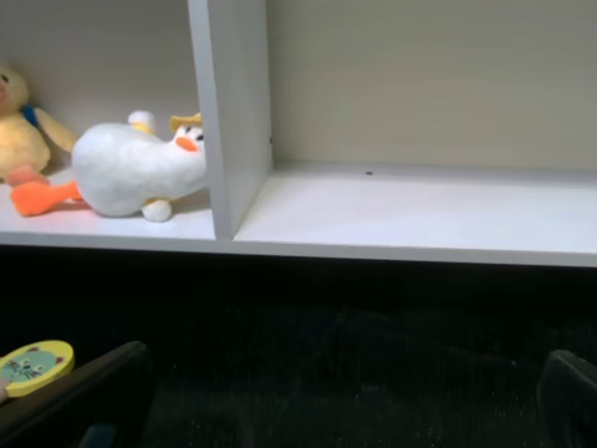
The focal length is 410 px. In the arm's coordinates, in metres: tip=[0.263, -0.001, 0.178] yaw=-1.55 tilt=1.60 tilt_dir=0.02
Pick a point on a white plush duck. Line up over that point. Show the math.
White plush duck: pixel (138, 172)
Spot straight below the gripper: below the picture
Gap right in the picture ≈ -0.170 m
Gap up in the picture ≈ 0.229 m
Picture right, in the arm's axes = (cos(yaw), sin(yaw)) = (cos(-1.55), sin(-1.55)) = (0.021, -1.000)
Picture up, in the arm's axes = (-sin(yaw), cos(yaw)) = (1.000, 0.021)
Move = gap right × picture right + gap up × picture up = -0.170 × (0.021, -1.000) + 0.229 × (1.000, 0.021) = (0.225, 0.175) m
New position = tip + move = (0.263, -0.001) + (0.225, 0.175) = (0.488, 0.174) m
Distance to move = √(0.225² + 0.175²) = 0.285 m
Lined up already (within 0.02 m)? 0.285 ≥ 0.02, so no
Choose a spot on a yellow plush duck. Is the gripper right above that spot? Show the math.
Yellow plush duck: pixel (8, 153)
Spot straight below the gripper: below the picture
Gap right in the picture ≈ -0.325 m
Gap up in the picture ≈ 0.289 m
Picture right, in the arm's axes = (cos(yaw), sin(yaw)) = (cos(-1.55), sin(-1.55)) = (0.021, -1.000)
Picture up, in the arm's axes = (-sin(yaw), cos(yaw)) = (1.000, 0.021)
Move = gap right × picture right + gap up × picture up = -0.325 × (0.021, -1.000) + 0.289 × (1.000, 0.021) = (0.282, 0.331) m
New position = tip + move = (0.263, -0.001) + (0.282, 0.331) = (0.545, 0.330) m
Distance to move = √(0.282² + 0.331²) = 0.435 m
Lined up (within 0.02 m)? 0.435 ≥ 0.02, so no
